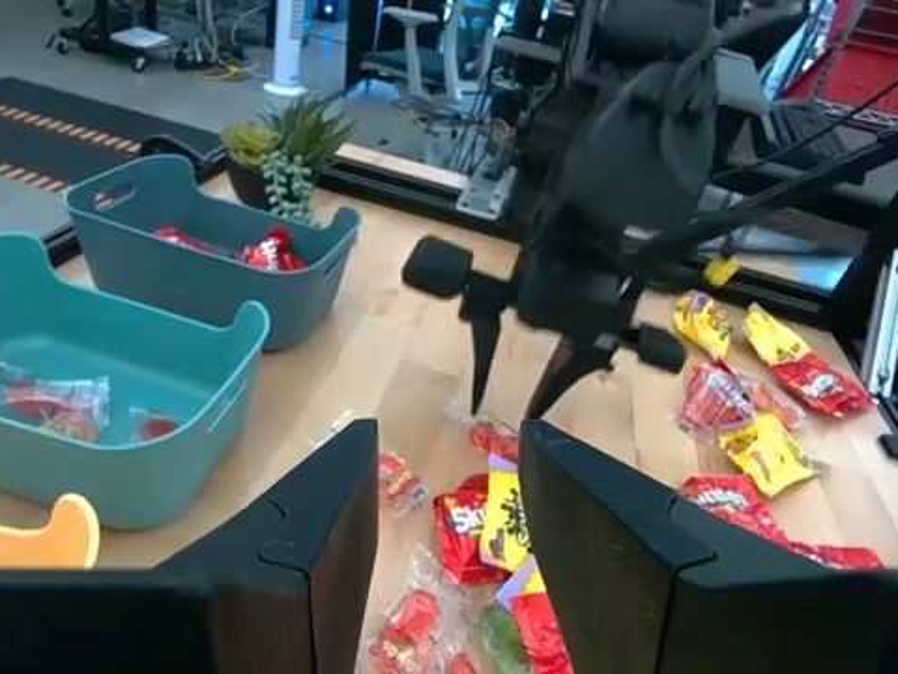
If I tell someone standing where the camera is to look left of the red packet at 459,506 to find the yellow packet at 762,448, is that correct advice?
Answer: no
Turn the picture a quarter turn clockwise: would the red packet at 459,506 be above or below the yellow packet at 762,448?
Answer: above
